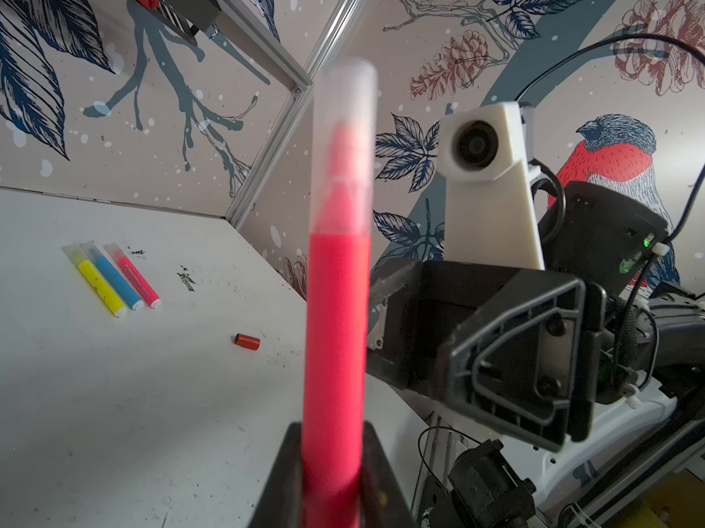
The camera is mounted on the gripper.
Input: Camera-to-point at (x=52, y=24) range? Give it in cm. Return JSON.
Output: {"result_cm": 39.9}
Input: Camera-to-pink pen located at (x=335, y=324) range? Give it in cm. Return JSON.
Output: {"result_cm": 6.8}
Input: Camera-to-point at (x=110, y=114) range? Give it in cm. Return JSON.
Output: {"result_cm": 51.8}
